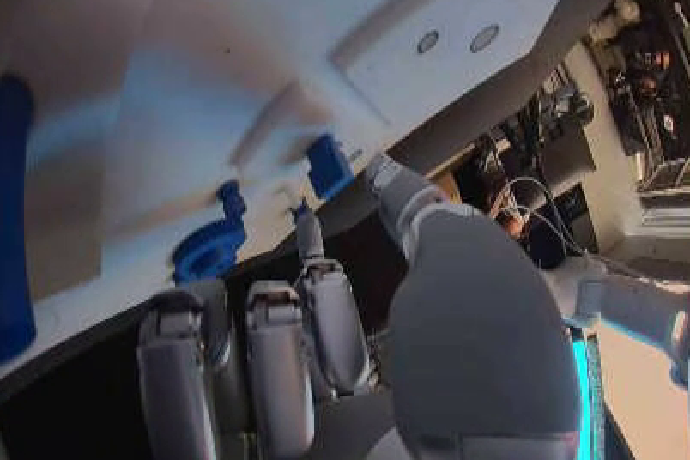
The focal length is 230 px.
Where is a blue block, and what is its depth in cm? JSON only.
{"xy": [326, 163], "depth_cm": 12.5}
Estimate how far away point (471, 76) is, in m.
0.159
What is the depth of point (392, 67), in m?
0.101
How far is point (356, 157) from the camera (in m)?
0.188
